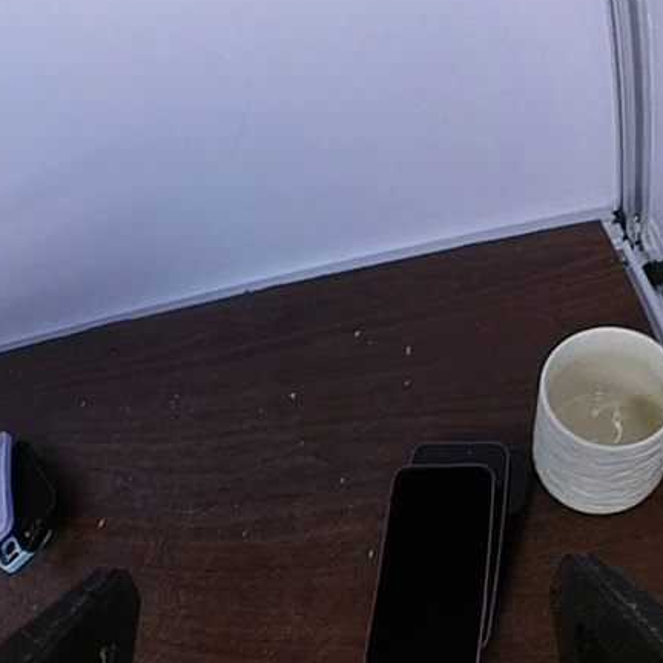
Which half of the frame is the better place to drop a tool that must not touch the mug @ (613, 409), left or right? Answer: Left
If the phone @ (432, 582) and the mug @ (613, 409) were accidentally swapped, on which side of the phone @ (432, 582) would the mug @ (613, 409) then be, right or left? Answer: Left
